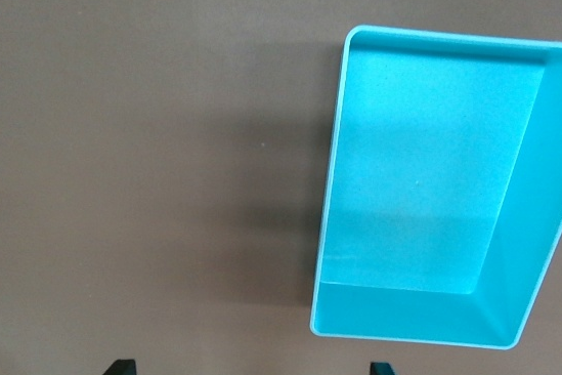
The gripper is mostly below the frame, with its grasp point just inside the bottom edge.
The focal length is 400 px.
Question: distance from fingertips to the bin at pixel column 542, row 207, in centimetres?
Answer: ~38.9 cm

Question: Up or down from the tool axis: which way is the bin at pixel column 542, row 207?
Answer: up

